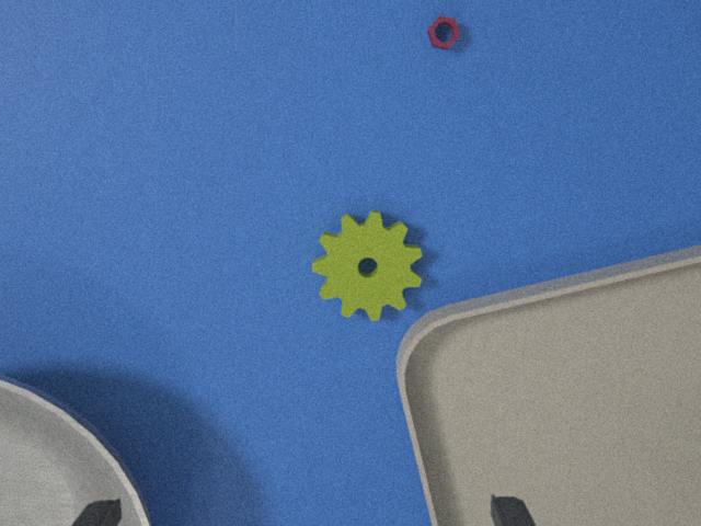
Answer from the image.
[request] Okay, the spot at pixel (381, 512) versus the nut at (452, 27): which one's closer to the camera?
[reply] the nut at (452, 27)
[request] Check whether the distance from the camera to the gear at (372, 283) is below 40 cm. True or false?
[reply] true
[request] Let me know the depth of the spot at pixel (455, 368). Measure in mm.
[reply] 319 mm
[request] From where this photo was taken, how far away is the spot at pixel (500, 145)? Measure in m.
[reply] 0.301 m
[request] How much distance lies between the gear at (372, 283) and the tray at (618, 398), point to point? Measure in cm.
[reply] 14.1 cm
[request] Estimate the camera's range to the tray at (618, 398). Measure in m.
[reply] 0.323 m
